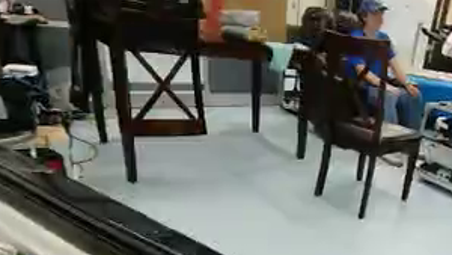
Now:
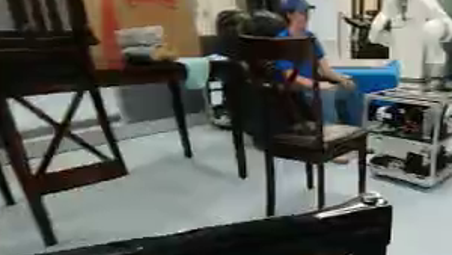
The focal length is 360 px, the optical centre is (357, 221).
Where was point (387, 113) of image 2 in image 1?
[445, 124]
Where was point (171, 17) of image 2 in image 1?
[267, 4]
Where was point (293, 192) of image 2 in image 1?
[342, 180]
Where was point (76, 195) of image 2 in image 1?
[161, 143]
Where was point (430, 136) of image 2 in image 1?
out of view
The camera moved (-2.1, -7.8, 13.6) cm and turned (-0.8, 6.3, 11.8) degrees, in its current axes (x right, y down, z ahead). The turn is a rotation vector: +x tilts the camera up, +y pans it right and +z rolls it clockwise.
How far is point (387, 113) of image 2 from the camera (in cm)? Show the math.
Same point in image 1: (445, 124)
Lens distortion: small
With the camera's turn undone = (445, 124) rotated by (0.8, -6.3, -11.8) degrees = (383, 109)
Parallax in x = 383 − 387 = -4 px, too small to triangulate
Estimated depth ≈ 247.9 cm
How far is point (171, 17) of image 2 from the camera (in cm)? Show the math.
Same point in image 1: (267, 4)
Lens distortion: small
With the camera's turn undone = (267, 4) rotated by (0.8, -6.3, -11.8) degrees = (177, 16)
Parallax in x = 177 − 171 = 6 px, too small to triangulate
Estimated depth ≈ 209.9 cm
